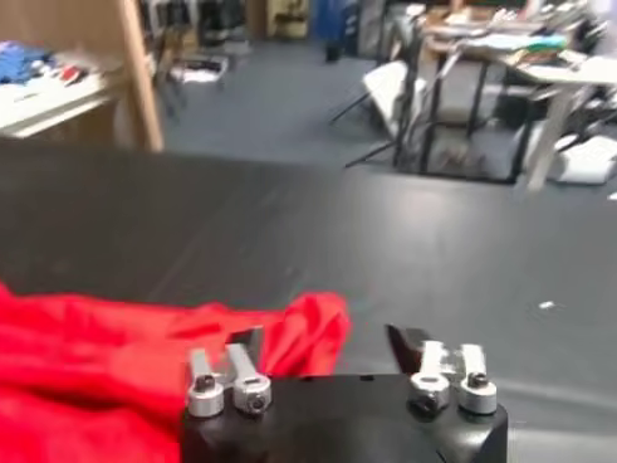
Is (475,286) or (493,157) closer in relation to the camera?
(475,286)

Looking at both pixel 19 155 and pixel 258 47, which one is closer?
pixel 19 155

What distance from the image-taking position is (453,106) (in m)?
3.604

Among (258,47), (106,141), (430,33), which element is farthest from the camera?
(258,47)

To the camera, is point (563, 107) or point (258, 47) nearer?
point (563, 107)

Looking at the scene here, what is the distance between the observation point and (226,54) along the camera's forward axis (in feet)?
17.748

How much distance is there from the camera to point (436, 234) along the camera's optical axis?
47.2 centimetres

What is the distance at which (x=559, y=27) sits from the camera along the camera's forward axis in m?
2.483

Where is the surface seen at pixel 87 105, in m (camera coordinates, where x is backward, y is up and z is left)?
(-1.049, 0.321, 0.563)

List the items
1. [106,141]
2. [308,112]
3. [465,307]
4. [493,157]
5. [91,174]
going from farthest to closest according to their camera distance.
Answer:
[308,112] > [493,157] > [106,141] > [91,174] > [465,307]

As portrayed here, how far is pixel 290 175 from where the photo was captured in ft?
1.957

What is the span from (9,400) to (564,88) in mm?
1632

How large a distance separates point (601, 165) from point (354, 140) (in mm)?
1554

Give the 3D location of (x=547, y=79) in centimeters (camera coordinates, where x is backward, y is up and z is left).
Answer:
(-124.6, 45.6, -72.0)

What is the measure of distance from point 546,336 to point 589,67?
52.14 inches

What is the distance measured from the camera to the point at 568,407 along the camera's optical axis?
28.7cm

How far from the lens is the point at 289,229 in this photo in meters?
0.476

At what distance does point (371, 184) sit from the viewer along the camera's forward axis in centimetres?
57.8

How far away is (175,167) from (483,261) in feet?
1.433

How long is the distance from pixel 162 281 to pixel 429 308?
0.818 feet

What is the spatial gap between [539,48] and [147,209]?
1591 millimetres

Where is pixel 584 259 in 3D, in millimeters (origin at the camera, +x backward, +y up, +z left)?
(-436, -30, -294)

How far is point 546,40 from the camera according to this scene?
61.20 inches
